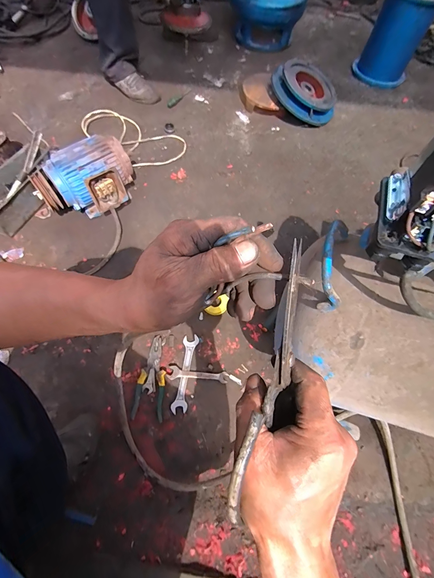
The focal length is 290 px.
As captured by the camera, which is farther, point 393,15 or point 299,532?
point 393,15

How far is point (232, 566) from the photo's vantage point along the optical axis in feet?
1.822

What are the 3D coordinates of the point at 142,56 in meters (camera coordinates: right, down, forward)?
(-0.343, -1.066, 1.313)

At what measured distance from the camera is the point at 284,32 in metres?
1.444

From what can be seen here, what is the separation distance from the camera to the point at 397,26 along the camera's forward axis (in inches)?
52.92

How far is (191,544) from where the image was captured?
56.5 cm

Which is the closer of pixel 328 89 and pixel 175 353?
pixel 175 353

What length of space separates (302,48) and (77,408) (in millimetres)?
2017

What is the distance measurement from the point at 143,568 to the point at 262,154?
1237 mm

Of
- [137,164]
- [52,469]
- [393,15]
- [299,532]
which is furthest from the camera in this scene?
[393,15]

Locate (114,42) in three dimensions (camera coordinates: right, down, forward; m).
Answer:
(-0.397, -0.952, 1.104)

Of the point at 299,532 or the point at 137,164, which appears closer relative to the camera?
the point at 299,532

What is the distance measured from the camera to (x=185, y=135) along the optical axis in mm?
1151

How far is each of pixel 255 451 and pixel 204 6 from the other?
2212mm

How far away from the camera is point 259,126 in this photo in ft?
3.934

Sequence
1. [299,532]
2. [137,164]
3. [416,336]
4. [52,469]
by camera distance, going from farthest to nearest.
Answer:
[137,164] → [52,469] → [416,336] → [299,532]

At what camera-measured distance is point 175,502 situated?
1.979 ft

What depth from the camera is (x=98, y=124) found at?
44.73 inches

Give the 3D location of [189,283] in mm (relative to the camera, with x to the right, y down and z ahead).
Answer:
(-18, -3, 188)

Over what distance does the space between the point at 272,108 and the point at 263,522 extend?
138.6 cm

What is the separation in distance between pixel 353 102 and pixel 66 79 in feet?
4.256

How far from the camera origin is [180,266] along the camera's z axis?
0.189 m

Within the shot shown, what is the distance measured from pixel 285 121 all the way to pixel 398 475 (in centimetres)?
130.2
